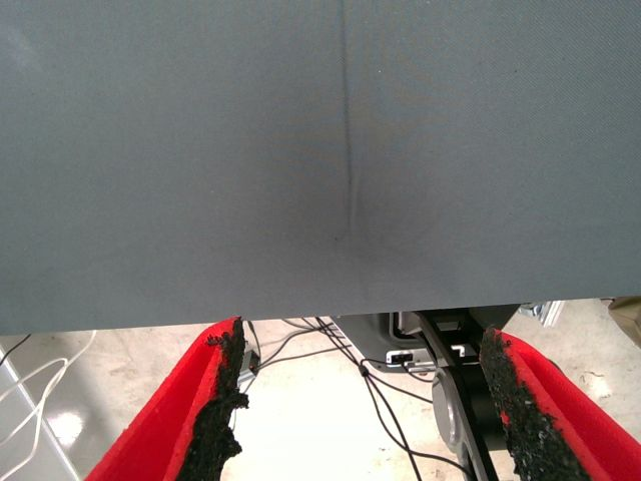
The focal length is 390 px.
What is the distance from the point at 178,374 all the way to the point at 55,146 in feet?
0.73

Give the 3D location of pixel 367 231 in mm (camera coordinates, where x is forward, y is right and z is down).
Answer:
(266, 27, -9)

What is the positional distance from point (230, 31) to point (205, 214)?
109mm

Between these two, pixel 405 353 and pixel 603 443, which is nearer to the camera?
pixel 603 443

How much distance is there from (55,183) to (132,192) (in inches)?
1.85

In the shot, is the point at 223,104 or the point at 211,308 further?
the point at 211,308

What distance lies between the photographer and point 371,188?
25.1 centimetres

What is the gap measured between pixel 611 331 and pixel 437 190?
1686 mm

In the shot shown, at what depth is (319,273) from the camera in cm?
28.0

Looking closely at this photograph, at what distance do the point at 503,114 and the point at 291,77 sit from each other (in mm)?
127

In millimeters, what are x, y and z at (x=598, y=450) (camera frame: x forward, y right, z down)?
(64, 45, 34)

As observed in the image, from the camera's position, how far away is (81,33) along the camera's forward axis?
0.20 metres

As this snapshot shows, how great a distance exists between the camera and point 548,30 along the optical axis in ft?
0.70

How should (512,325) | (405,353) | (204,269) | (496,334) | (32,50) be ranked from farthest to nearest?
(512,325), (405,353), (204,269), (32,50), (496,334)

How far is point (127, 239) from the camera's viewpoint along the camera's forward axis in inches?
10.29

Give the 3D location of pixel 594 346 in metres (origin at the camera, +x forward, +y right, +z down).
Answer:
(1.555, 1.075, 0.404)

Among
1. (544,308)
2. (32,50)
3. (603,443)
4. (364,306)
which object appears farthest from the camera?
(544,308)

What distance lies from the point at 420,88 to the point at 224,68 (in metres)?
0.11

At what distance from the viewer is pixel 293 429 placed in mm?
1743

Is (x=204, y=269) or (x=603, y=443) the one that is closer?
(x=603, y=443)

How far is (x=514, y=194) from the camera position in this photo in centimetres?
25.8

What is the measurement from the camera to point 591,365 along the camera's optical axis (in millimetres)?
1602

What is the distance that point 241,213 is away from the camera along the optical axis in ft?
0.84
